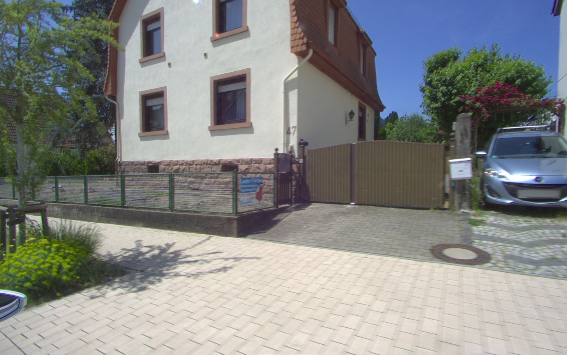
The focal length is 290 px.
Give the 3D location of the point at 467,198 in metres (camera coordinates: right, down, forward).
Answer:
(3.88, 0.32, 6.12)

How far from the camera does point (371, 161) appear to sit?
7.13m

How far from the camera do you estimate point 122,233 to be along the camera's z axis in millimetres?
6778

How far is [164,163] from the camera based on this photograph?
11.1 meters

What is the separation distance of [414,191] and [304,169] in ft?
9.70

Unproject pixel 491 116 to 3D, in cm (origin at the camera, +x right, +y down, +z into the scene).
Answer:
(928, -285, 1294)

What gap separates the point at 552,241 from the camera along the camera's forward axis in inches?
174

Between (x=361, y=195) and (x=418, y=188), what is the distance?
132 centimetres

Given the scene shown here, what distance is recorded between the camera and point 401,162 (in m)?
6.81

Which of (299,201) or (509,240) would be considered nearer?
(509,240)

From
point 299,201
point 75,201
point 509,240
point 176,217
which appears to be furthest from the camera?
point 75,201

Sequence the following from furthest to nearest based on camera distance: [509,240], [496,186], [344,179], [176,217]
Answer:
1. [344,179]
2. [176,217]
3. [496,186]
4. [509,240]

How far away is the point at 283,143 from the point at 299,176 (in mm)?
1036

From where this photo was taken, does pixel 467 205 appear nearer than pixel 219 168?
Yes

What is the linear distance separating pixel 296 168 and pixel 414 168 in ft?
10.0

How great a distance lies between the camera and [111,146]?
25.8 meters

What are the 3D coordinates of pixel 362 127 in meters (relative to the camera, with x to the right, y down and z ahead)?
(3.83, -2.59, 14.12)

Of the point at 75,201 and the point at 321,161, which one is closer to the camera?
the point at 321,161

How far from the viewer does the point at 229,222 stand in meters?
5.97

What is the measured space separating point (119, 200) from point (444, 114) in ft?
48.0

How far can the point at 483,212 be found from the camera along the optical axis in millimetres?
5884

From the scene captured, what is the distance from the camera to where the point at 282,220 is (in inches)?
267

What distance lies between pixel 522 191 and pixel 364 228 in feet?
9.35
